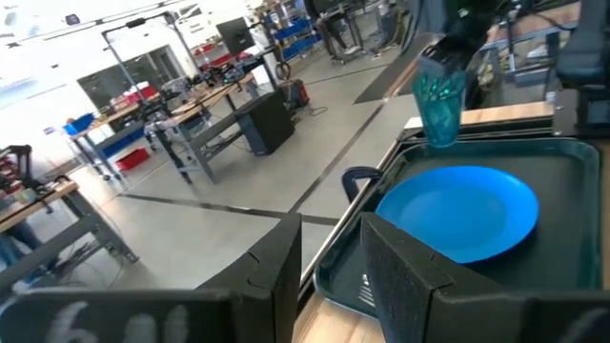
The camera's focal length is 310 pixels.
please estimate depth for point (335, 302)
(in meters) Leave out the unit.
0.45
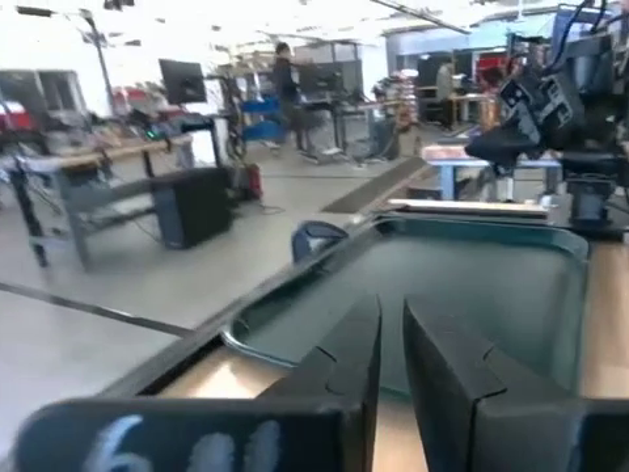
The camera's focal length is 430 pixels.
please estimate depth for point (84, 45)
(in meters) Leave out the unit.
4.62
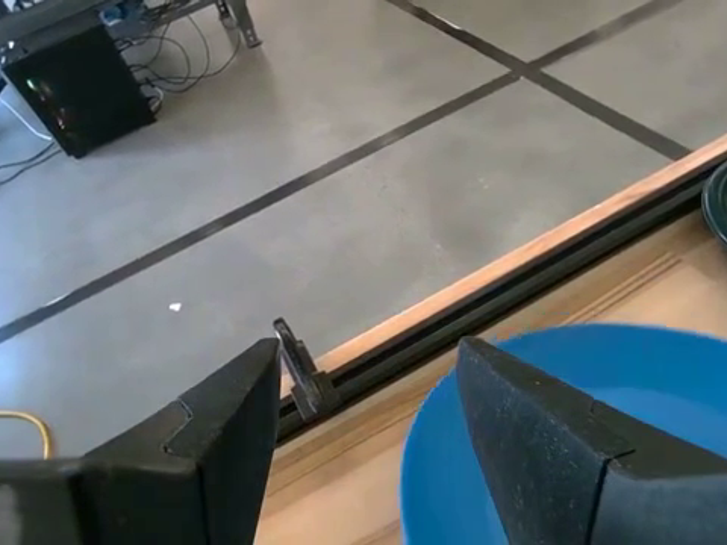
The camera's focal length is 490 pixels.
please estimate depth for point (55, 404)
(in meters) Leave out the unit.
1.45
